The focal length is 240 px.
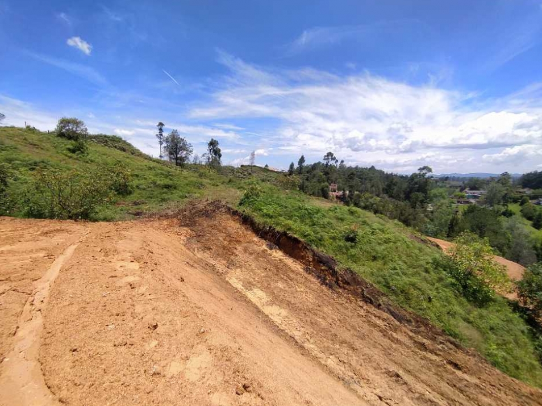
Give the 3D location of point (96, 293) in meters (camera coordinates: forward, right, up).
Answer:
(5.34, -3.85, -2.01)

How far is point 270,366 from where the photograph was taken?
5.25 meters

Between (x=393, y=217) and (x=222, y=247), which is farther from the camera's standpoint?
(x=393, y=217)

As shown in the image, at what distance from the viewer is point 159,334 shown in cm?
466

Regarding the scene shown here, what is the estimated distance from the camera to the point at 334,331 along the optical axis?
7.76 meters

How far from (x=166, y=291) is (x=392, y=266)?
8.94 m

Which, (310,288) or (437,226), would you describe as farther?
(437,226)

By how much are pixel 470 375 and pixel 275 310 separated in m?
5.99

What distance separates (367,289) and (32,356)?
9.39 meters

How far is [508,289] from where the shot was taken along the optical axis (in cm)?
1012

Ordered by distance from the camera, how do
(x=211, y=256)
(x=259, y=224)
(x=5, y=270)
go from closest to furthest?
(x=5, y=270), (x=211, y=256), (x=259, y=224)

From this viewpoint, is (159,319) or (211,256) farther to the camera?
(211,256)

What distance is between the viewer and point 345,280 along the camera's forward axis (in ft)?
32.2

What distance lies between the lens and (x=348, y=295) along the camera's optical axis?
9.36 m

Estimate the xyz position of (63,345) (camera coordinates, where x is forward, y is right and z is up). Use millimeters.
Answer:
(3927, -3359, -2319)

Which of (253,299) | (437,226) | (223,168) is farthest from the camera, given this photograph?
(223,168)

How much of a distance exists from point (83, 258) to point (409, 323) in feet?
34.4

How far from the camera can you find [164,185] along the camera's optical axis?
62.3 ft

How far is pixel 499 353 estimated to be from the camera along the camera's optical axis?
7.59m

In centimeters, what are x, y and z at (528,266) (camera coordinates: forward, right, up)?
(1089, 1177, -292)

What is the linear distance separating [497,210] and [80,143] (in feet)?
218

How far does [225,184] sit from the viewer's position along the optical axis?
22895mm

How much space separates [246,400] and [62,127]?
118 feet
